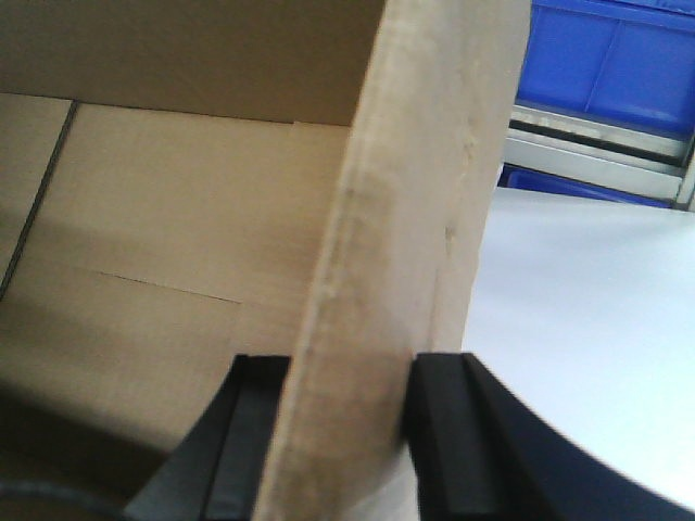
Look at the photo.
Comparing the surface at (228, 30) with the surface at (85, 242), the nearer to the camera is the surface at (228, 30).
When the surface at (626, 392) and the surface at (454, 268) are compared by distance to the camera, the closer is the surface at (454, 268).
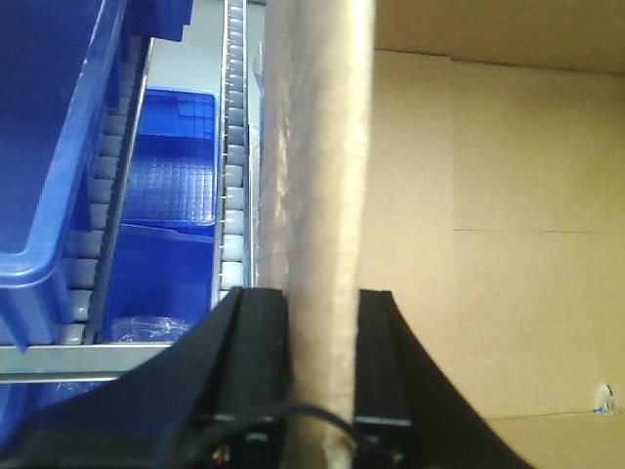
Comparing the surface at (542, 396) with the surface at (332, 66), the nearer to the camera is the surface at (332, 66).
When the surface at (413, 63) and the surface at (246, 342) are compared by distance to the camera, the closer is the surface at (246, 342).
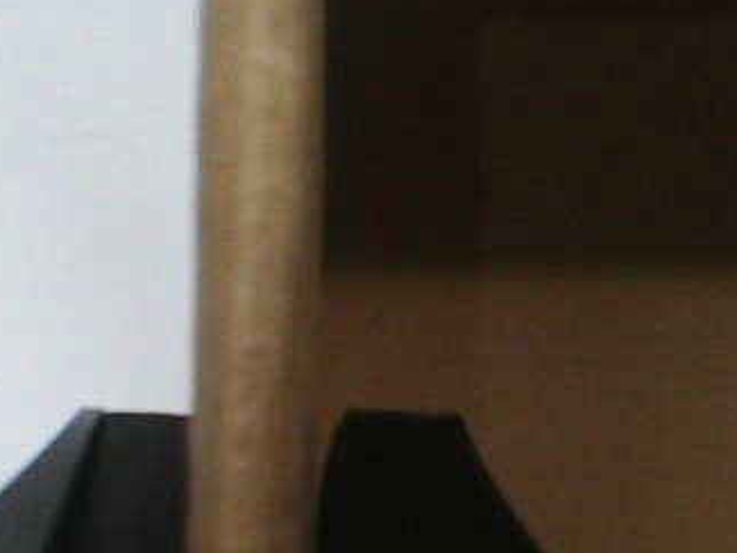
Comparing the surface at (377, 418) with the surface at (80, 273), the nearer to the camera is the surface at (377, 418).
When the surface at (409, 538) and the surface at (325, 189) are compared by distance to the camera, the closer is the surface at (409, 538).
